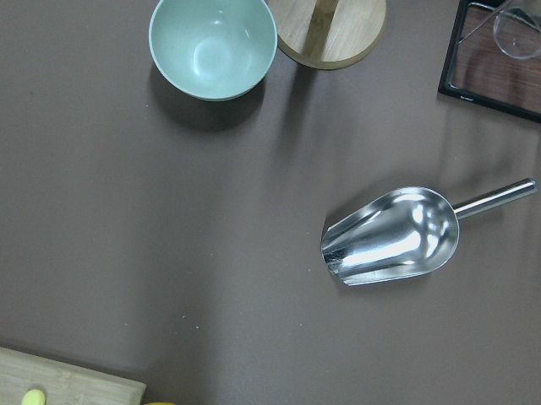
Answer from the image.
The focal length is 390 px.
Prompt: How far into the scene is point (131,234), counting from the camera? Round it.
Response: I'd say 0.45 meters.

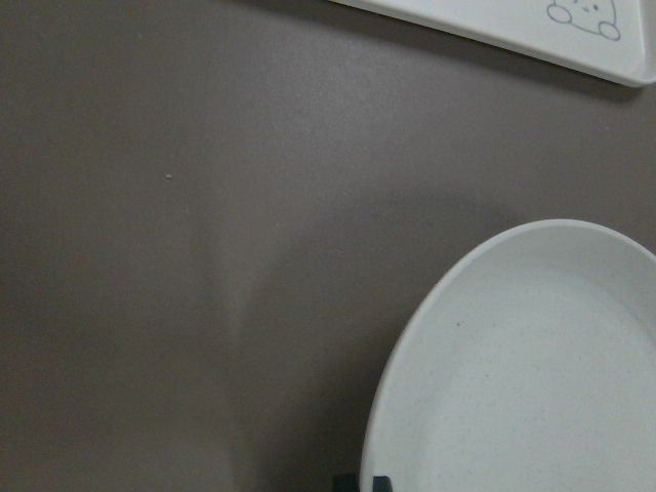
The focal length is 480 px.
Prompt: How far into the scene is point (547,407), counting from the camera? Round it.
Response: I'd say 0.20 meters.

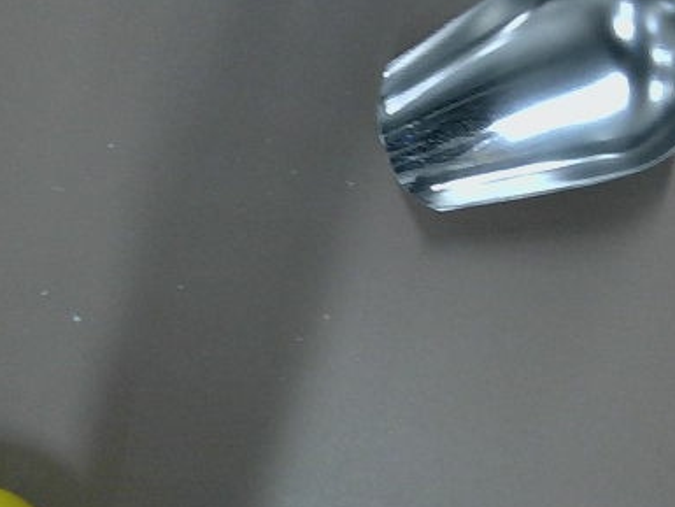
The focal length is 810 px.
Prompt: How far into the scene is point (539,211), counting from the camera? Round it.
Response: I'd say 0.37 meters.

